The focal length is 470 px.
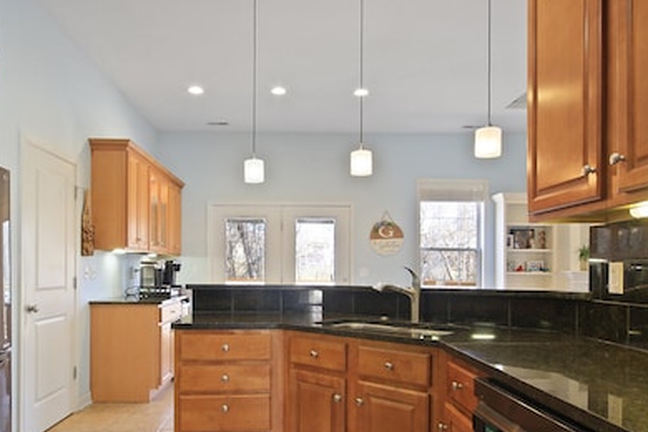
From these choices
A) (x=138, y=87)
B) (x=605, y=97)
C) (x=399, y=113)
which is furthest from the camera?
(x=399, y=113)

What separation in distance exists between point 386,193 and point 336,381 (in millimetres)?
4472

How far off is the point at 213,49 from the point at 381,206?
3.13m

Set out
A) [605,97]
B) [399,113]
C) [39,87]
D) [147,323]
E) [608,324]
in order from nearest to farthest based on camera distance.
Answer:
[605,97] < [608,324] < [39,87] < [147,323] < [399,113]

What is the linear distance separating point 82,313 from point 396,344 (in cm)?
308

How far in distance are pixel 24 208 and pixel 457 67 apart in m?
3.83

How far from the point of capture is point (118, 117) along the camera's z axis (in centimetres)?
490

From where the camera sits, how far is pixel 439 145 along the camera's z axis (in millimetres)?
6578

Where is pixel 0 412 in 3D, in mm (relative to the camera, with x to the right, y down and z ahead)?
(-1846, 1123, 2464)

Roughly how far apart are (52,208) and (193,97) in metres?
2.18

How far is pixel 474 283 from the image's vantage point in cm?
636

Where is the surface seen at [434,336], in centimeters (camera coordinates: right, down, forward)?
(48, 53, 204)

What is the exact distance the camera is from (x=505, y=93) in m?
5.23

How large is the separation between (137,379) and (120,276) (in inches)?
52.4

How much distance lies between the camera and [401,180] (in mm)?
6480

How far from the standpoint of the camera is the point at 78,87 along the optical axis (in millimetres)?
4007

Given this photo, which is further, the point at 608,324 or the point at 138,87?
the point at 138,87

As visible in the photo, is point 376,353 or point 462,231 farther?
point 462,231

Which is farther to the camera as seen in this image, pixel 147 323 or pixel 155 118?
pixel 155 118

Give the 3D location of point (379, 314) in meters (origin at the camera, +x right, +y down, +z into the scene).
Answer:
(0.33, 0.60, 2.78)

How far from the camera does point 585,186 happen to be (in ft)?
5.17

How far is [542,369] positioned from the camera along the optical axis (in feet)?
4.58

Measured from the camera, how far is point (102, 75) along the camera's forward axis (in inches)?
178
